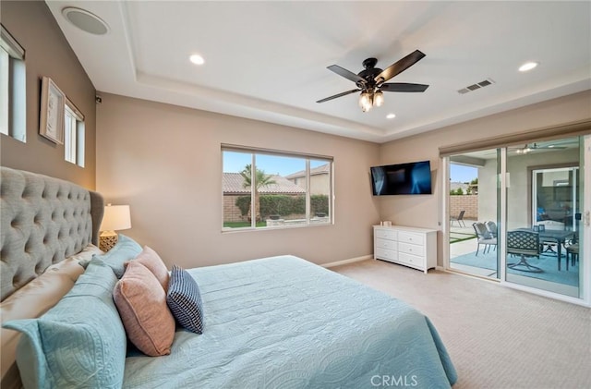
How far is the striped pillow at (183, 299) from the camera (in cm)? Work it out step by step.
Endpoints: (181, 268), (187, 331)
Real size ≈ 35.6 cm
Size in the image = √((187 − 181)² + (331 − 268)²) = 63 px
Focal length ≈ 240 px
Distance = focal length × real size ÷ size in the image = 240 × 35.6 ÷ 63 = 135.6 cm
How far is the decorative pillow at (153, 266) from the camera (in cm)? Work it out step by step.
Endpoints: (137, 256), (167, 288)
Real size ≈ 30.3 cm
Size in the image = √((167 − 137)² + (288 − 256)²) = 44 px
Distance = focal length × real size ÷ size in the image = 240 × 30.3 ÷ 44 = 165.3 cm
